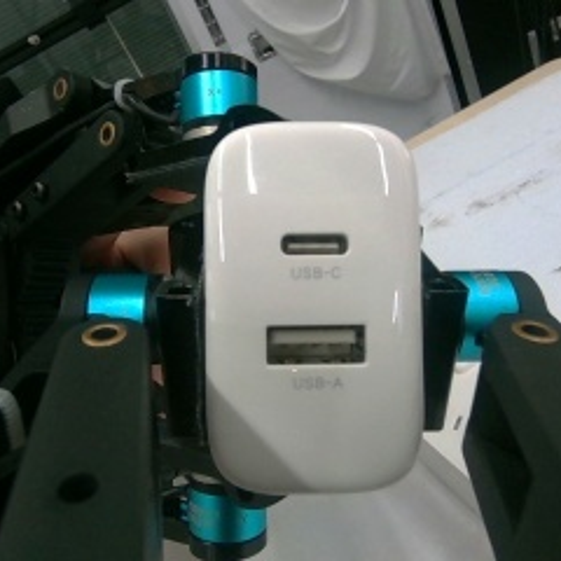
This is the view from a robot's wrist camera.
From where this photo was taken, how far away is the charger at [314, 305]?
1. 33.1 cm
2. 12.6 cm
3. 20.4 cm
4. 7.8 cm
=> 4. 7.8 cm
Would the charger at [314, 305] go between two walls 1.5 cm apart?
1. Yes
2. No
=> 2. No
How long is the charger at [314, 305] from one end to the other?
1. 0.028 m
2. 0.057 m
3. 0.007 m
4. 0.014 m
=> 2. 0.057 m
